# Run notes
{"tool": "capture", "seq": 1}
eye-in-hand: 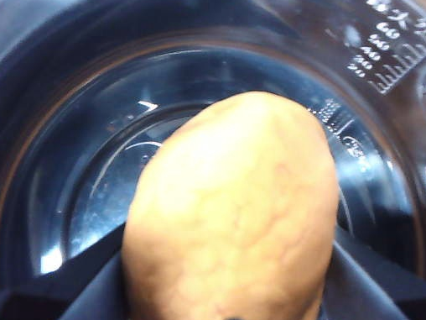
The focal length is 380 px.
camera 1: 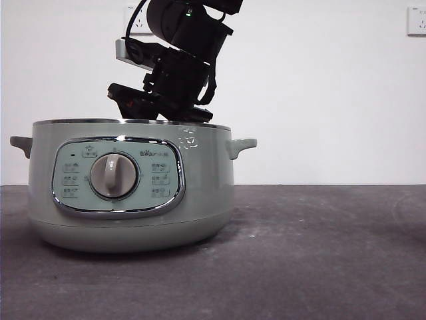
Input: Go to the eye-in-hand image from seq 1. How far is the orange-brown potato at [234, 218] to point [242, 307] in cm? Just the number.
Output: 2.4
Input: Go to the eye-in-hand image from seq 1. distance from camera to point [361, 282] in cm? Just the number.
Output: 10.3
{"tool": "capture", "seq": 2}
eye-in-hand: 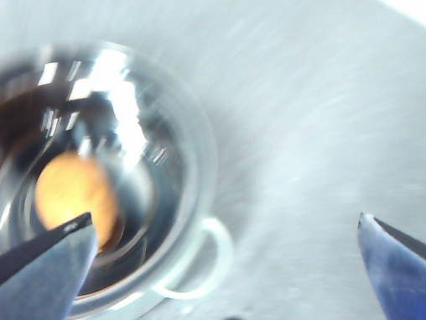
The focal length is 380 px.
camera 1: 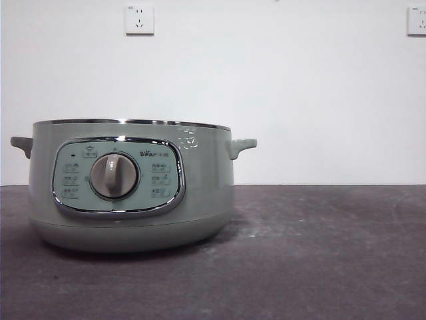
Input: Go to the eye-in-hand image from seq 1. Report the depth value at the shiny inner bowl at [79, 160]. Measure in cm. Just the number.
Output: 18.2
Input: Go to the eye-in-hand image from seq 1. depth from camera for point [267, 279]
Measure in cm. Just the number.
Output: 10.5
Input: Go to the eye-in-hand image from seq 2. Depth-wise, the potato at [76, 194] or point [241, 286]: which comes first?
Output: potato at [76, 194]
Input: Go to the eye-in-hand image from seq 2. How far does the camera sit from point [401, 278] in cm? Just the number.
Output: 10.1
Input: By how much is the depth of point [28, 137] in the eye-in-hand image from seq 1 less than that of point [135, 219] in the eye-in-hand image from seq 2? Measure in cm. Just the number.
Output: 23.1
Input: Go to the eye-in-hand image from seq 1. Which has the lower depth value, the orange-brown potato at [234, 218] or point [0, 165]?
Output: orange-brown potato at [234, 218]
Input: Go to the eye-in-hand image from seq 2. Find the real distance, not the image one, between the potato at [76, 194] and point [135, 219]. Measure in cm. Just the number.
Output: 7.8
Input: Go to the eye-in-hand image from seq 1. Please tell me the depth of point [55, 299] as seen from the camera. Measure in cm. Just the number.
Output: 8.7
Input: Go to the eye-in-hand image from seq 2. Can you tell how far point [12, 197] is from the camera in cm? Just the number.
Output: 38.8
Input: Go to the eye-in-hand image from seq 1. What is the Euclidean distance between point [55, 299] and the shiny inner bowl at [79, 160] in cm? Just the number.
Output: 10.4
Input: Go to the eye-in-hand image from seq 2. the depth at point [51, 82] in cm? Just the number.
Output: 35.1
